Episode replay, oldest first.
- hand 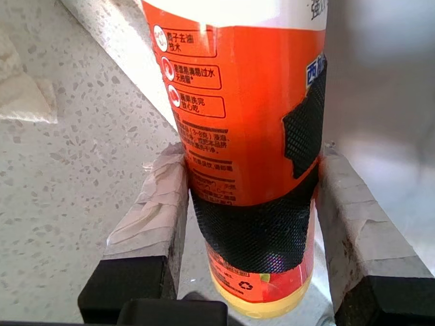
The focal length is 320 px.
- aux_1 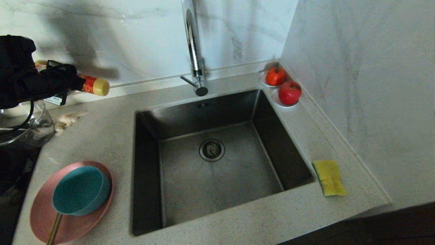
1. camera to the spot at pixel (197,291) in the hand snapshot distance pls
26.2 cm
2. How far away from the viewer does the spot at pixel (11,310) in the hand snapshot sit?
17.5 cm
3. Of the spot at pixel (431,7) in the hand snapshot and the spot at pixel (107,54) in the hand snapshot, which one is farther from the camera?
the spot at pixel (107,54) in the hand snapshot
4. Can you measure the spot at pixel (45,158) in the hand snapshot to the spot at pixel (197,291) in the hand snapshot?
15.9 cm
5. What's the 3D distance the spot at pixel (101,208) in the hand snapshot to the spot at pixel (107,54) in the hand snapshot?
10.0 cm
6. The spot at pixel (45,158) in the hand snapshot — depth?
18.5 cm
